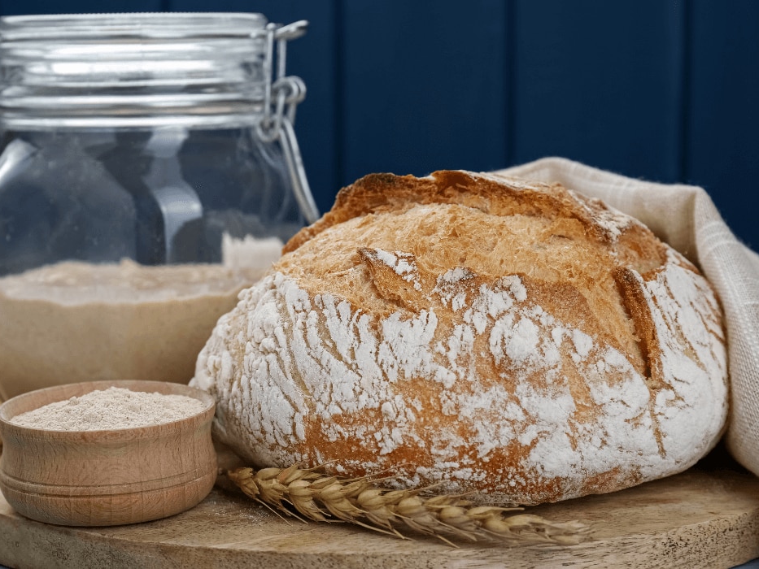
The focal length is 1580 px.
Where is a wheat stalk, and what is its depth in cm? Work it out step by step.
Location: (397, 509)
Edge pixels: (230, 479), (585, 538)
Size in the image = √((585 − 230)² + (538 − 479)²) = 360 px
Physical size ≈ 10.5 cm
Distance = focal length × physical size / size in the image = 1580 × 10.5 / 360 = 46.1 cm
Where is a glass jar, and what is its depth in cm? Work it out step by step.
Location: (121, 189)
Edge pixels: (13, 394), (215, 14)
Size in the image = √((215 − 13)² + (394 − 14)²) = 430 px
Physical size ≈ 15.6 cm
Distance = focal length × physical size / size in the image = 1580 × 15.6 / 430 = 57.3 cm
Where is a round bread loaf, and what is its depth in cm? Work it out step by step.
Location: (473, 344)
Edge pixels: (211, 340), (722, 351)
Size in the image = √((722 − 211)² + (351 − 340)²) = 511 px
Physical size ≈ 15.6 cm
Distance = focal length × physical size / size in the image = 1580 × 15.6 / 511 = 48.2 cm
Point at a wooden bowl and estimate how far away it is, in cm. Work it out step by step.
Location: (104, 462)
Edge pixels: (1, 465), (214, 458)
Size in the image = √((214 − 1)² + (465 − 458)²) = 213 px
Physical size ≈ 6.3 cm
Distance = focal length × physical size / size in the image = 1580 × 6.3 / 213 = 46.7 cm
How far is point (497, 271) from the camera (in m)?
0.486
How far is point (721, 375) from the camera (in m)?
0.500
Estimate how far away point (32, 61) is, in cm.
57.6
